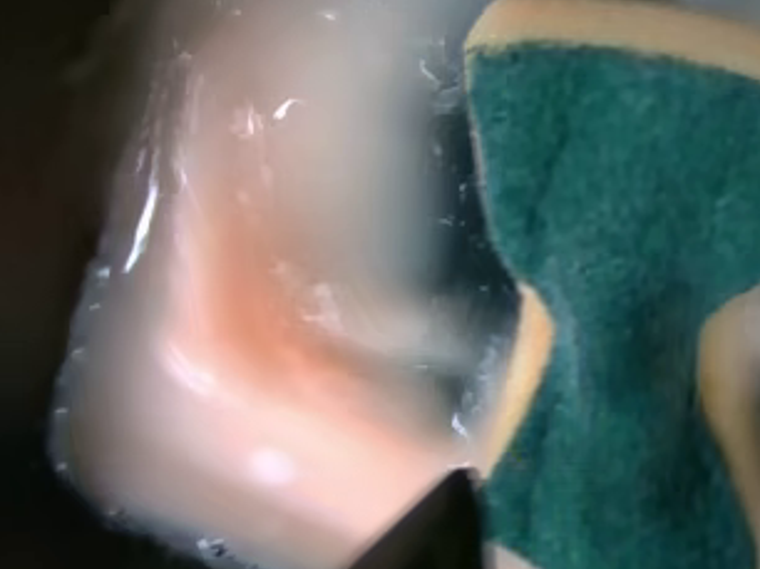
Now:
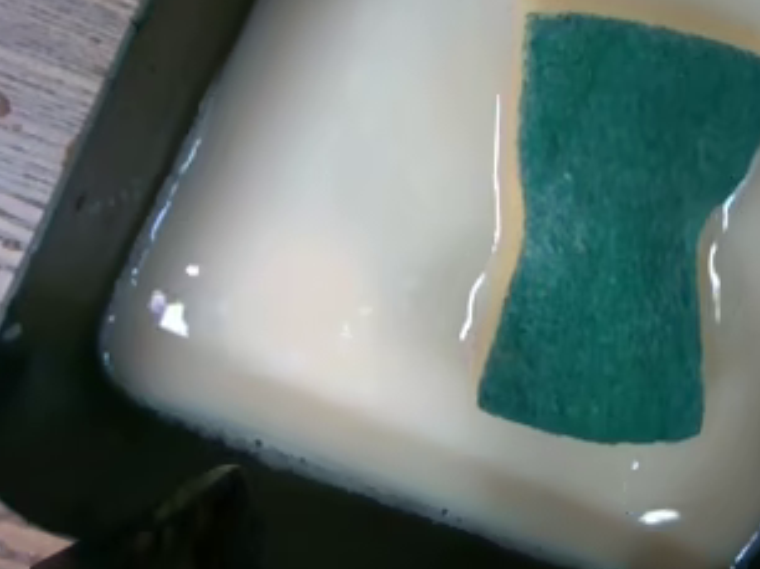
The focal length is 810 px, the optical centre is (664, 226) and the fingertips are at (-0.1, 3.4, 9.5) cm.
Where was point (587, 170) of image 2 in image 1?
[565, 255]
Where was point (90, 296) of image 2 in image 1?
[27, 387]
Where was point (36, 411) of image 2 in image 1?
out of view
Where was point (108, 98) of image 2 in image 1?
out of view
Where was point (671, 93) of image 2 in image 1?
[675, 151]
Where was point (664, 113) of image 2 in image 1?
[665, 178]
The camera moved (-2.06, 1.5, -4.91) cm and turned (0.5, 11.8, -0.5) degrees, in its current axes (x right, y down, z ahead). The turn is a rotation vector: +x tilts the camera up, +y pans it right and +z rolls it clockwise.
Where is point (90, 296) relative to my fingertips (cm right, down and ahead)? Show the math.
Match in image 1: (27, 387)
Lens distortion: small
Corrected for the turn = (27, 387) rotated by (-0.5, -11.8, 0.5) degrees = (-304, 424)
Parallax in x = -304 − 90 = -394 px
Pixels from centre = -304 − 664 = -968 px
Depth = (focal length × move right − pixels from centre × move ahead) ÷ parallax = (810 × (-2.06) − (-968) × (-4.91)) ÷ (-394) = (-1668.6 − 4752.88) ÷ (-394) = -6421.48 ÷ (-394) = 16.3 cm
Right of the camera = (x − centre x) × depth ÷ focal length = (90 − 664) × 16.3 ÷ 810 = -11.6 cm
Down from the camera = (y − centre y) × depth ÷ focal length = (296 − 226) × 16.3 ÷ 810 = 1.4 cm
Offset = (right, down, depth) − fingertips = (-11.6, 1.4, 16.3) − (-0.1, 3.4, 9.5) = (-11.5, -2.0, 6.8) cm
Between the fingers? no
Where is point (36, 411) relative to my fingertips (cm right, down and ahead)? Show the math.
Match in image 1: out of view, so can't triangulate
Depth by eye ≈ 16.1 cm
Right of the camera ≈ -12.7 cm
Down from the camera ≈ 3.7 cm
Offset = (right, down, depth) − fingertips = (-12.7, 3.7, 16.1) − (-0.1, 3.4, 9.5) = (-12.6, 0.3, 6.6) cm
Between the fingers? no
